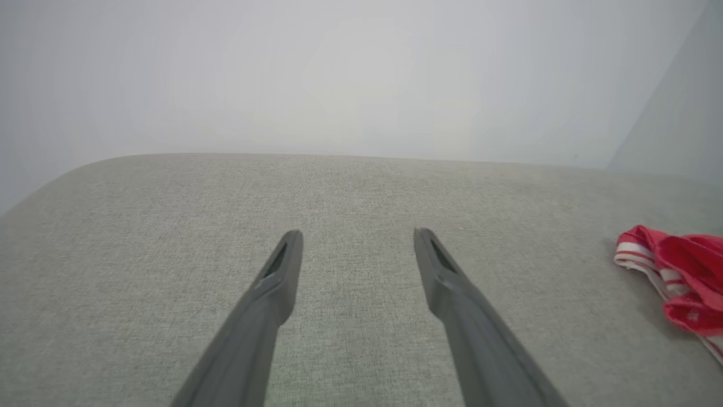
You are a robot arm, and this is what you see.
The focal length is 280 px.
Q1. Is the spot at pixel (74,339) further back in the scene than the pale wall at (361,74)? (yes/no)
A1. no

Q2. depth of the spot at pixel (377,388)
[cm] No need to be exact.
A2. 14 cm

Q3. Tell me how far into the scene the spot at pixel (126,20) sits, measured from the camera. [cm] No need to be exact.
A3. 40 cm

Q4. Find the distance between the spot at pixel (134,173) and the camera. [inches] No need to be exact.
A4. 12 in

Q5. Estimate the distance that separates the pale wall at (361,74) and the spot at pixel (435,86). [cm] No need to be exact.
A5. 14 cm

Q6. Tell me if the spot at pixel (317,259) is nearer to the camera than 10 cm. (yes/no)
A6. no

